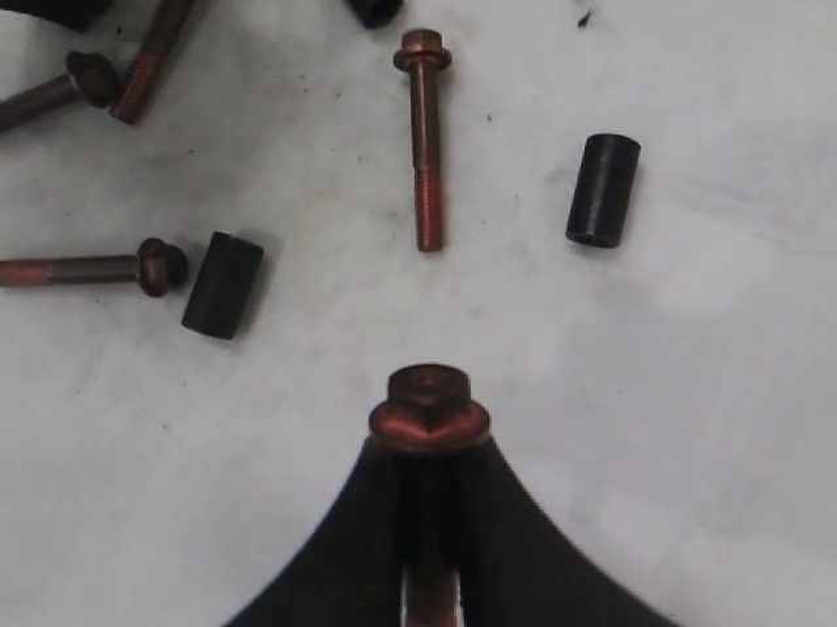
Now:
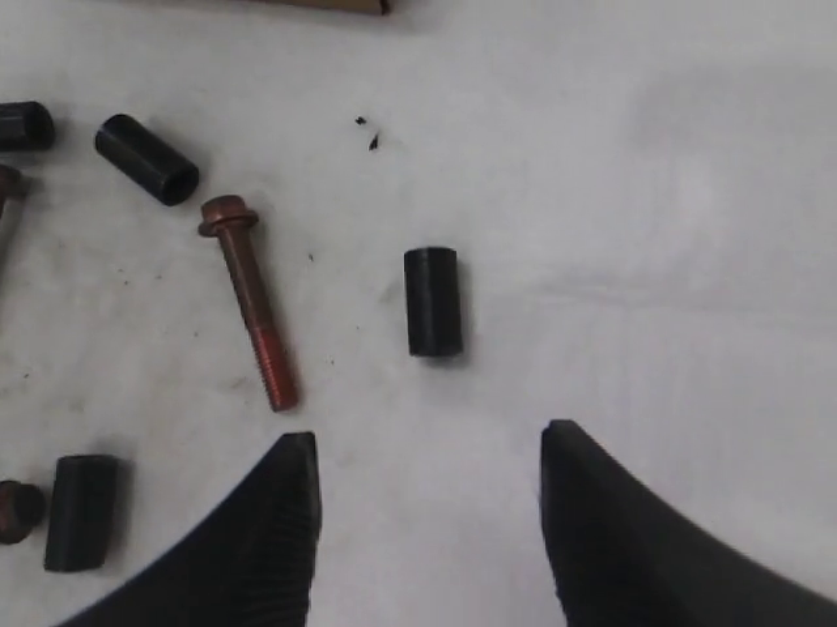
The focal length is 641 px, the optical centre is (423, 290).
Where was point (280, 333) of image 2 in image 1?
[441, 181]
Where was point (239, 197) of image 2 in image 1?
[440, 36]
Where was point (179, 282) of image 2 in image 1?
[356, 105]
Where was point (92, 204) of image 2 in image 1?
[289, 4]
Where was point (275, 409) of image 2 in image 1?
[420, 248]
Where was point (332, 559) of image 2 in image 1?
hidden
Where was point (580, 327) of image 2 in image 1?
[732, 254]
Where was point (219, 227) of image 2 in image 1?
[413, 60]
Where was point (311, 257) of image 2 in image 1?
[489, 118]
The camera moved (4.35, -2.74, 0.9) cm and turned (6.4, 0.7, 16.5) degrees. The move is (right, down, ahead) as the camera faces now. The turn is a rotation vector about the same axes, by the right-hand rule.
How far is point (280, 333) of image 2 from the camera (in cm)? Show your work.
Match in image 1: (441, 181)
Lens distortion: small
Without the rotation = (441, 181) rotated by (-6.4, -0.7, -16.5) degrees = (412, 253)
Parallax in x = 412 - 280 = 132 px
Pixels from centre = 412 - 423 = -11 px
Depth = (focal length * move right - pixels from centre * move ahead) / parallax = (641 * 4.35 - (-11) * 0.9) / 132 = (2788.35 - (-9.9)) / 132 = 2798.25 / 132 = 21.2 cm
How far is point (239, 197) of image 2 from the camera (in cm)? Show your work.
Match in image 1: (440, 36)
Lens distortion: small
Without the rotation = (440, 36) rotated by (-6.4, -0.7, -16.5) degrees = (372, 121)
Parallax in x = 372 - 239 = 133 px
Pixels from centre = 372 - 423 = -51 px
Depth = (focal length * move right - pixels from centre * move ahead) / parallax = (641 * 4.35 - (-51) * 0.9) / 133 = (2788.35 - (-45.9)) / 133 = 2834.25 / 133 = 21.3 cm
